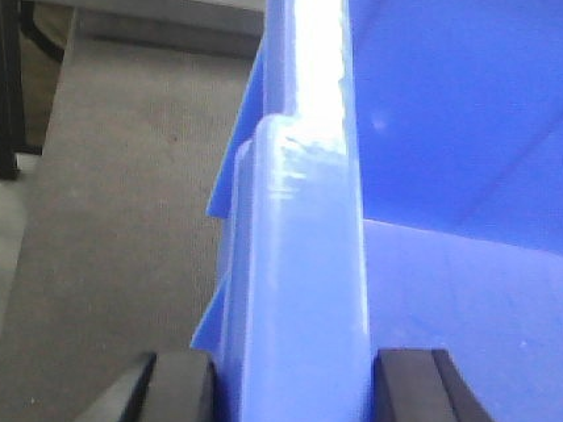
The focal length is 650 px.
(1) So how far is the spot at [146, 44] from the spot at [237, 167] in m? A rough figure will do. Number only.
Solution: 0.80
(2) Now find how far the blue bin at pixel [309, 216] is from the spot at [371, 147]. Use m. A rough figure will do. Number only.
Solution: 0.20
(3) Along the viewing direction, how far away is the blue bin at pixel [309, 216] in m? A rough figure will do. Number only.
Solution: 0.11
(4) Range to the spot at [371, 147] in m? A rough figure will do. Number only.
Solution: 0.30
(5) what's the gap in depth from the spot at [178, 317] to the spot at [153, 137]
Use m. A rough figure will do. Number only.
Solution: 0.16
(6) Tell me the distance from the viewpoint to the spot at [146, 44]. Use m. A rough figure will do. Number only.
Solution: 0.88
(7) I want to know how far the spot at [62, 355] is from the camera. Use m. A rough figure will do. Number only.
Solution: 0.50
